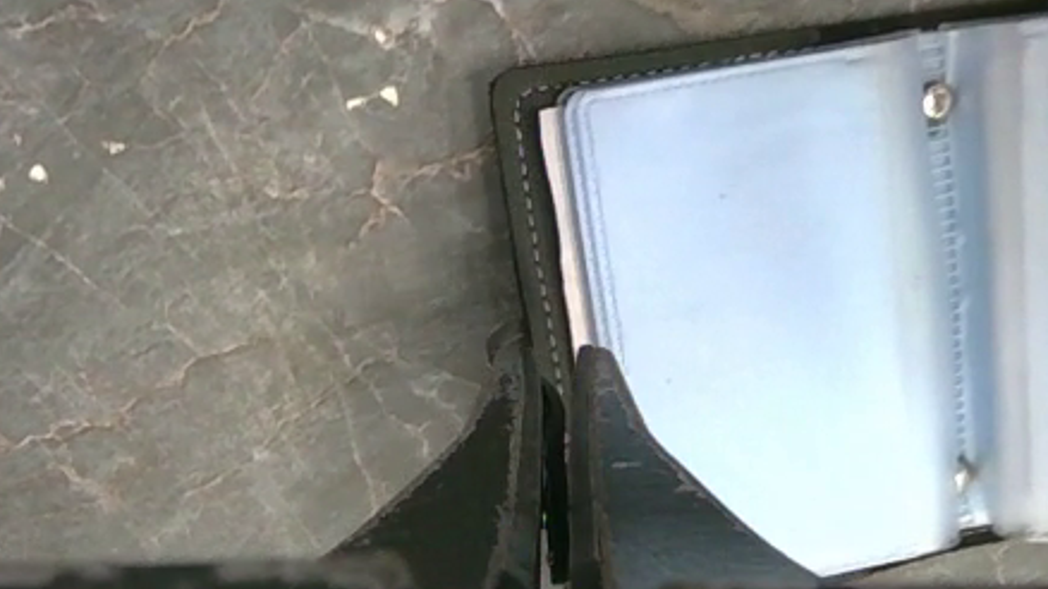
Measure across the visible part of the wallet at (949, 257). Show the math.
Real size ≈ 10.2 cm
Edge pixels: (916, 15), (988, 539)
Apparent size = √((988 - 916)² + (539 - 15)²) = 529 px
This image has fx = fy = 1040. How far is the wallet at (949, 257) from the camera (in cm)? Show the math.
Depth = focal length × real size / apparent size = 1040 × 10.2 / 529 = 20.1 cm
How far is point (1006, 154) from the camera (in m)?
0.187
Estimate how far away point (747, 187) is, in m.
0.183
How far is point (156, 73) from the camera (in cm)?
17.3
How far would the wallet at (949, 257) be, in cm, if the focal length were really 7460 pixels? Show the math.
Depth = focal length × real size / apparent size = 7460 × 10.2 / 529 = 143.8 cm
